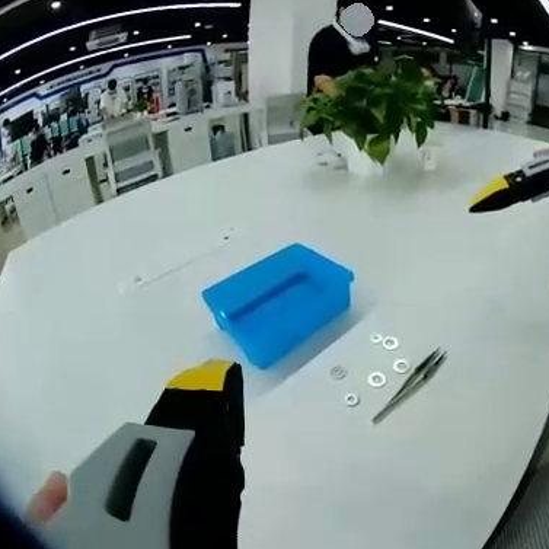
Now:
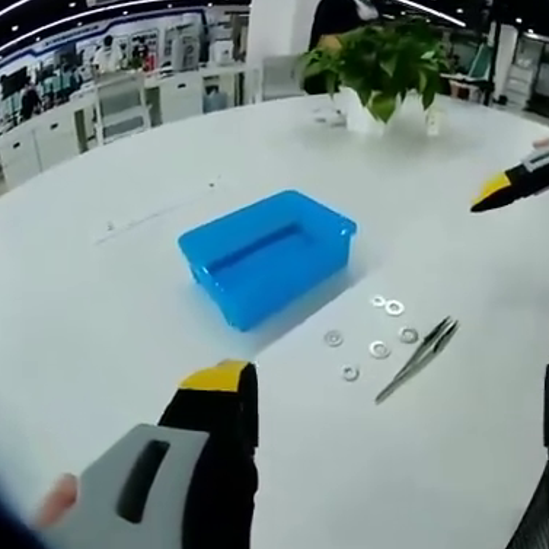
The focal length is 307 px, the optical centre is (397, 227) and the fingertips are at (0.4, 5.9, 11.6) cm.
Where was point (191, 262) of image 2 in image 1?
[214, 312]
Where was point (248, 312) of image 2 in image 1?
[266, 353]
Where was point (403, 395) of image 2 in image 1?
[397, 417]
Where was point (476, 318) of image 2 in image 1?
[465, 347]
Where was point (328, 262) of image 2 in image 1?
[332, 307]
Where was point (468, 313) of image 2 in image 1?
[457, 344]
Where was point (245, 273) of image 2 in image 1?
[262, 319]
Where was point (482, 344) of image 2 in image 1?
[469, 370]
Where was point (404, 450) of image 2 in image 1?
[396, 462]
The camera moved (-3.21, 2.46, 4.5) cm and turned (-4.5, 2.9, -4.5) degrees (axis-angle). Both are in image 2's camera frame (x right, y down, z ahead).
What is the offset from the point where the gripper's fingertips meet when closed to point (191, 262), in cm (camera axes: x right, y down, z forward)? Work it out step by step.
Match in image 1: (214, 312)
Lens distortion: too large to triangulate
Depth ~ 23.7 cm
Right of the camera ~ -19.1 cm
Down from the camera ~ 3.2 cm
From the fingertips = (right, down, depth) - fingertips = (-19.1, 3.2, 23.7) - (0.4, 5.9, 11.6) = (-19.5, -2.7, 12.1) cm
If I closed now, would that point be between the fingertips? no
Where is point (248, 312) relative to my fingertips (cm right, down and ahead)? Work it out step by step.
Match in image 1: (266, 353)
Lens distortion: too large to triangulate
Depth ~ 24.1 cm
Right of the camera ~ -13.2 cm
Down from the camera ~ 7.5 cm
From the fingertips = (right, down, depth) - fingertips = (-13.2, 7.5, 24.1) - (0.4, 5.9, 11.6) = (-13.6, 1.6, 12.5) cm
If I closed now, would that point be between the fingertips? no
